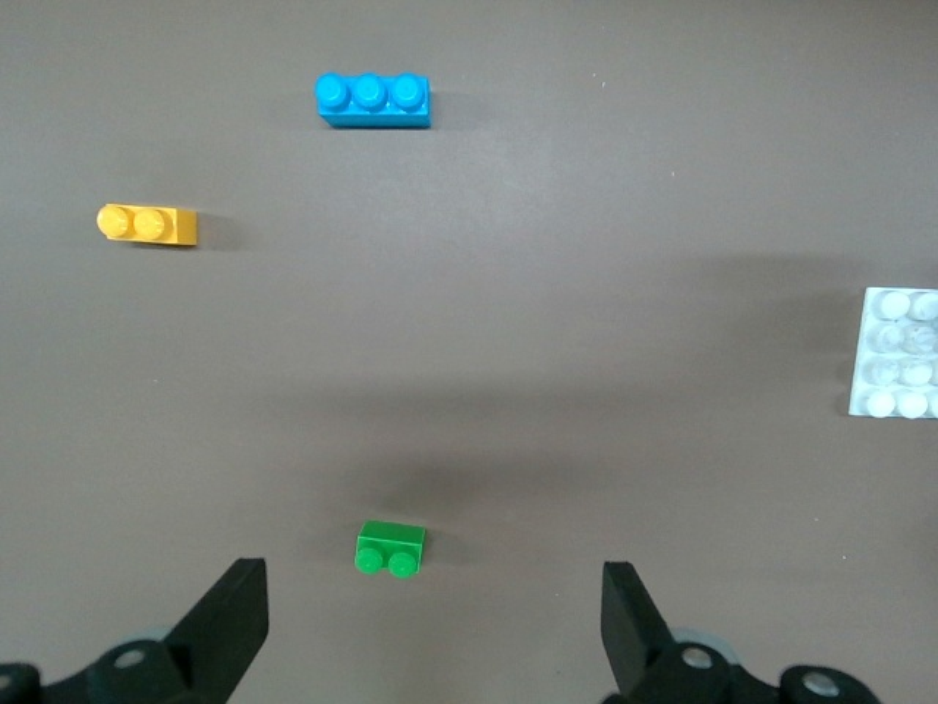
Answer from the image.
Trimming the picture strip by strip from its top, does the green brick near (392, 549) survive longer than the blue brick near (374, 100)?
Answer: Yes.
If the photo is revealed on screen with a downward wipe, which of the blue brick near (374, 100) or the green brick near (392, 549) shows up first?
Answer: The blue brick.
